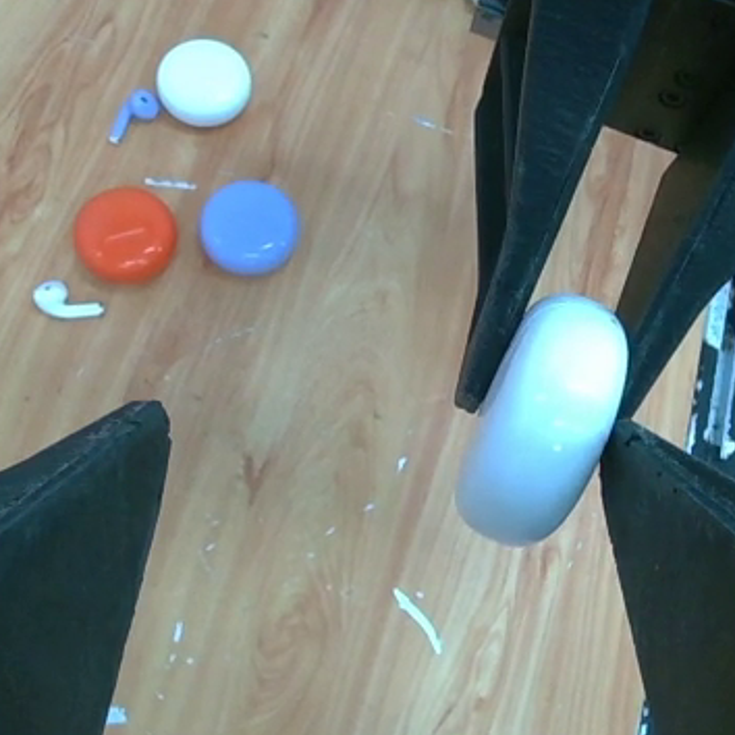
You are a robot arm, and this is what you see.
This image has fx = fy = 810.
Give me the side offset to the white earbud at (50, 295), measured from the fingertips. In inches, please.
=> Left by 6.4 in
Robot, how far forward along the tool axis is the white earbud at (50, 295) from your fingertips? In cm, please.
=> 17.5 cm
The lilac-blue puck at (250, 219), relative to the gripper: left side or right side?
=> Left
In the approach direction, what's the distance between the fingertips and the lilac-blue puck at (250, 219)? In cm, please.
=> 21.6 cm
